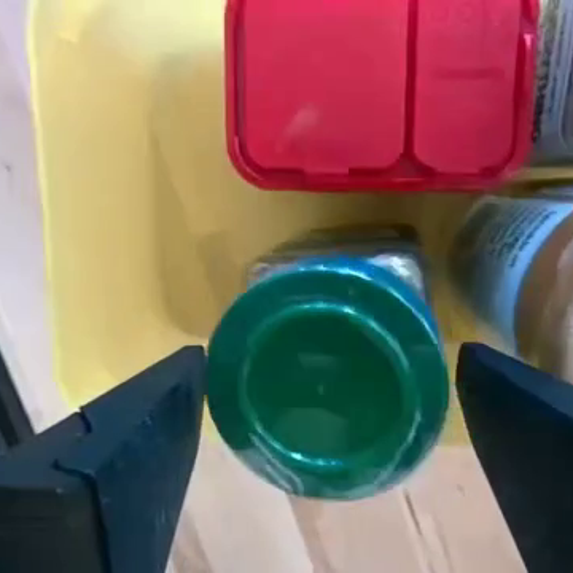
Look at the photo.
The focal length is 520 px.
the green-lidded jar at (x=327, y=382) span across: 45 mm
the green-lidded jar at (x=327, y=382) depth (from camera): 96 mm
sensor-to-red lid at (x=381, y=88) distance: 111 mm
